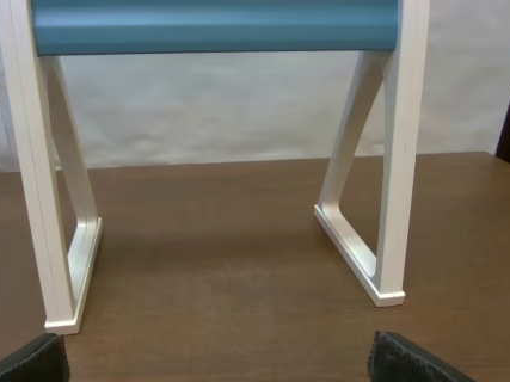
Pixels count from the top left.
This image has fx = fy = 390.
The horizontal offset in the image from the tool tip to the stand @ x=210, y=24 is 10 millimeters to the left.
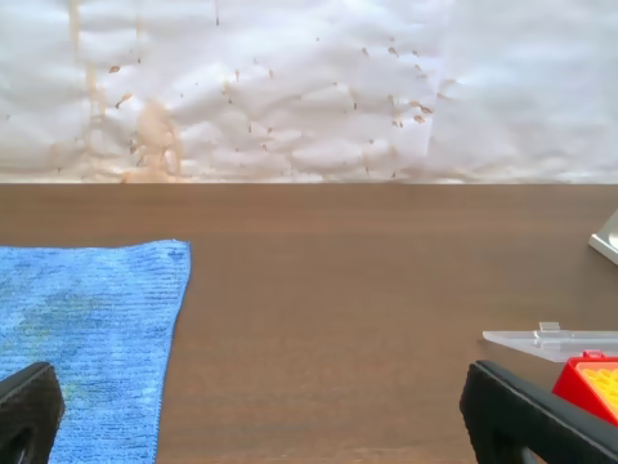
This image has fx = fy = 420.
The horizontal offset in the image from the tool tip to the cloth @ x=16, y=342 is 201 millimeters to the left.
